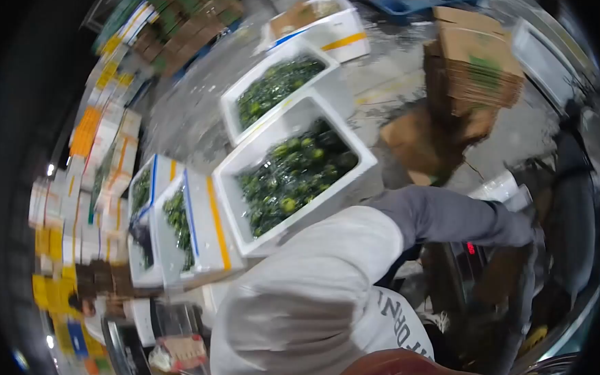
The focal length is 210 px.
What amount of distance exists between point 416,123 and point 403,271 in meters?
0.548

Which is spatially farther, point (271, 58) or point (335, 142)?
point (271, 58)

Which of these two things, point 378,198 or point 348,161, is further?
point 348,161

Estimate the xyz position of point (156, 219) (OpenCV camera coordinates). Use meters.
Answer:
(-0.786, 0.171, 0.950)

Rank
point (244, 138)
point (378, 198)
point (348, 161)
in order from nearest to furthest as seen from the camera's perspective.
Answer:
1. point (378, 198)
2. point (348, 161)
3. point (244, 138)

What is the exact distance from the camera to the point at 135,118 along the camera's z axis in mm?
1855

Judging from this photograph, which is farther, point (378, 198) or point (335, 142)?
point (335, 142)

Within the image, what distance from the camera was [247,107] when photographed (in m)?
0.833

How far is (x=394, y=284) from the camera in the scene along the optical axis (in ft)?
1.709

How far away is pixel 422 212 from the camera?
9.81 inches

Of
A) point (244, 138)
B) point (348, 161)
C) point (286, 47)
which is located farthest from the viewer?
point (286, 47)

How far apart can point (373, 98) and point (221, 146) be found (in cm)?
93.1

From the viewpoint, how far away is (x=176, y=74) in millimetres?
1989

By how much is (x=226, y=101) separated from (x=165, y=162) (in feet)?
3.876

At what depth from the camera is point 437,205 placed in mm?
246

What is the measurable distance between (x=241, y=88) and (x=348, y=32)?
1.869 feet

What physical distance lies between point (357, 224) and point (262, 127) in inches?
23.56

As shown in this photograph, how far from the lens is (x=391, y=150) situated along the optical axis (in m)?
0.712

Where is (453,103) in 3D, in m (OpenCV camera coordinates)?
(0.473, -0.260, 0.483)

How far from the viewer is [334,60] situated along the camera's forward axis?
655mm

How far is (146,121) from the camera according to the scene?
219.7cm

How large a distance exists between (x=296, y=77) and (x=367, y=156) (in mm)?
447

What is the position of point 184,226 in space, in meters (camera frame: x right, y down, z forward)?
(-0.620, 0.207, 0.996)
